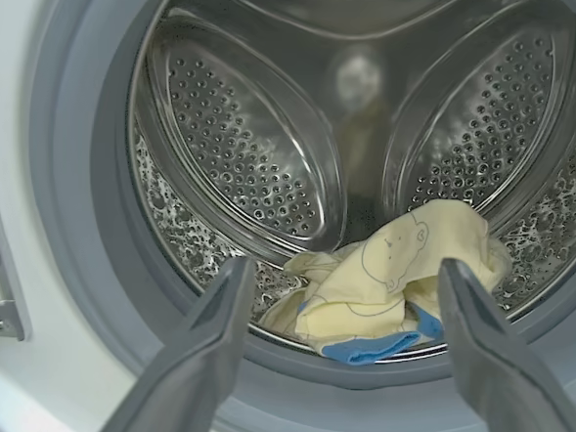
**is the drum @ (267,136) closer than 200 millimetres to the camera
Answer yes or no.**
No

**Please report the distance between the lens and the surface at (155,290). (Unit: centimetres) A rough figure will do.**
28 centimetres

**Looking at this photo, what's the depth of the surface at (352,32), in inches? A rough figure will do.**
20 inches

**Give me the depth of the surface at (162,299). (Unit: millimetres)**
282 millimetres

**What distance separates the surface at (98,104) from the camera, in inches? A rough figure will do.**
8 inches

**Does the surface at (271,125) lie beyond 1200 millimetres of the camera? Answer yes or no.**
No

